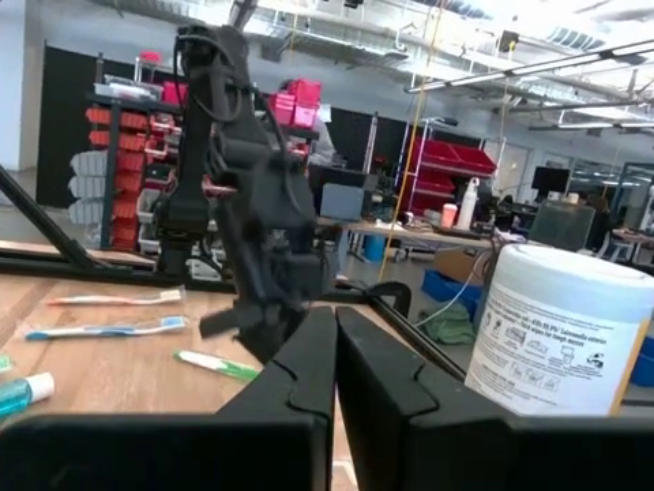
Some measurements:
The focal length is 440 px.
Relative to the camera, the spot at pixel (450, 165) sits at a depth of 4.6 m.
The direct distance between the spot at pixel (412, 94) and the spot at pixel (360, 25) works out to 1.0 m.
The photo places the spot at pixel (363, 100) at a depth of 5.3 m.
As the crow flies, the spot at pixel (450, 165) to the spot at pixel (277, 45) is 2.3 m.
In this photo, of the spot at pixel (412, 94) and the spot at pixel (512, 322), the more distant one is the spot at pixel (412, 94).
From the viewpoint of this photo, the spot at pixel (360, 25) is 4.8 m away.
